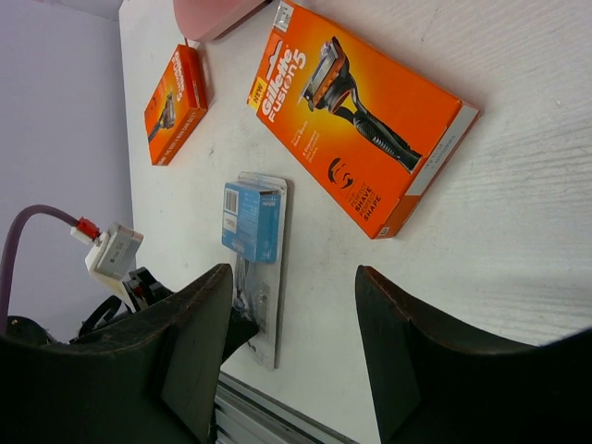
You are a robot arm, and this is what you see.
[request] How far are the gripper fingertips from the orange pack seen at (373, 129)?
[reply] 127 millimeters in a straight line.
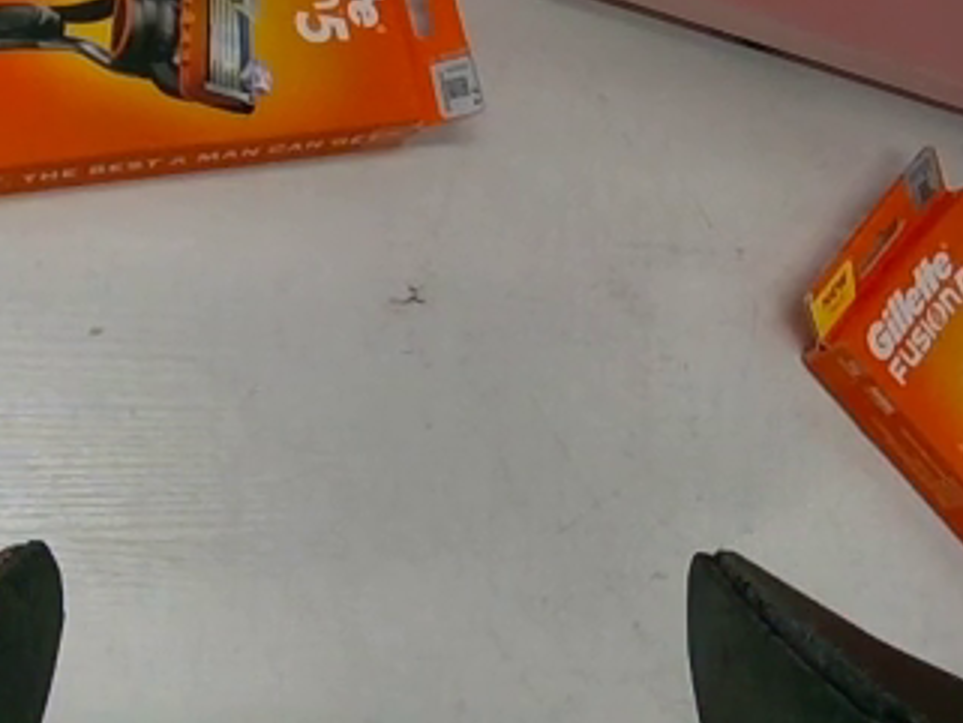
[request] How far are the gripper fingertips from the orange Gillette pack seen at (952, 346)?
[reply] 372 millimeters in a straight line.
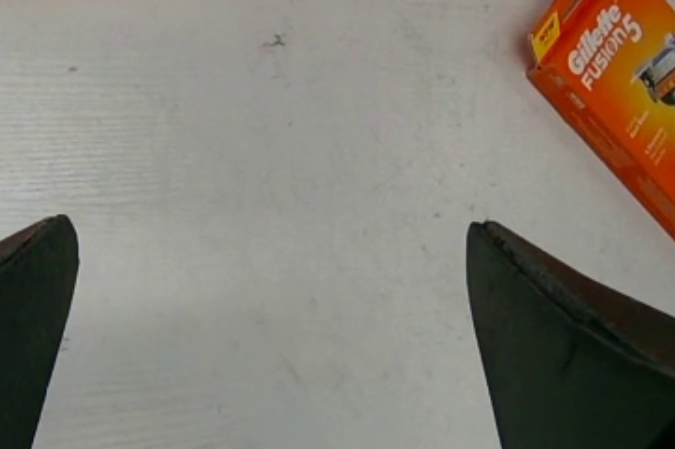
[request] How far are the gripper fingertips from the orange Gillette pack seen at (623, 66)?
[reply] 362 millimeters in a straight line.
